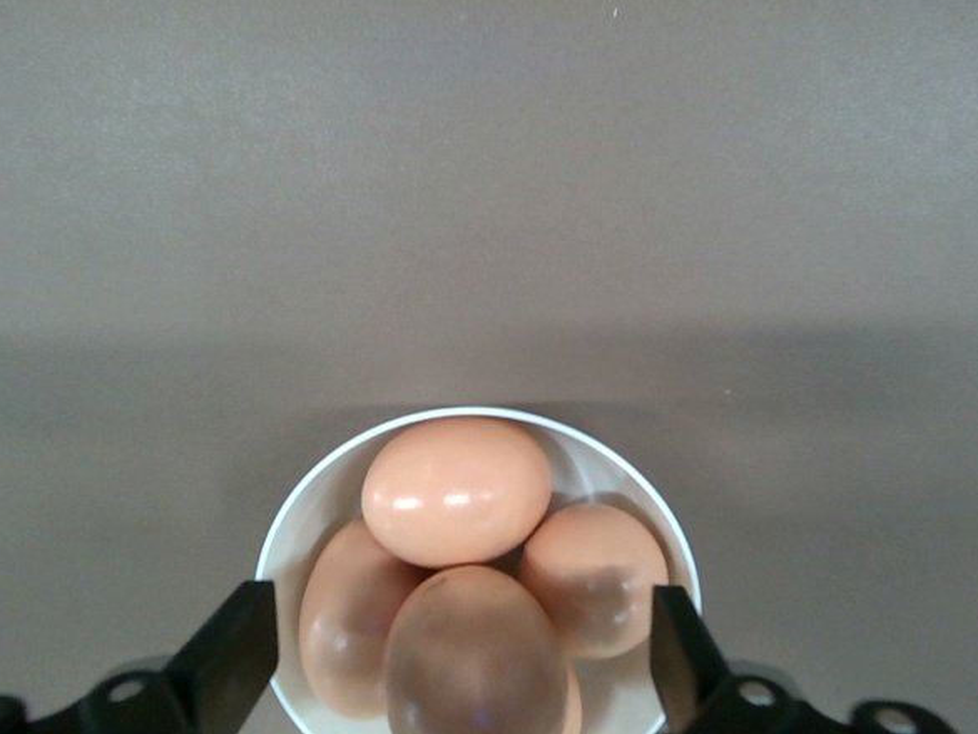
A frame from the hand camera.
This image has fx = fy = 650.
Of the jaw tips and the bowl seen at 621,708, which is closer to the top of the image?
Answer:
the jaw tips
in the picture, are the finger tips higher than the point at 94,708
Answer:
yes
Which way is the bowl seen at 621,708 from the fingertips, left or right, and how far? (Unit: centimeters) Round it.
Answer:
right 4 centimeters
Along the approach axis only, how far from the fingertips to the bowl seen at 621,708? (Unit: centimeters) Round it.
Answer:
about 2 centimeters
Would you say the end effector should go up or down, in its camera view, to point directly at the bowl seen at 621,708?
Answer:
down
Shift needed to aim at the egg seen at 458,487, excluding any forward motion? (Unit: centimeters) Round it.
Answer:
left 0 centimeters, up 3 centimeters
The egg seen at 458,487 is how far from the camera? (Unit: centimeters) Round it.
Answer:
about 16 centimeters
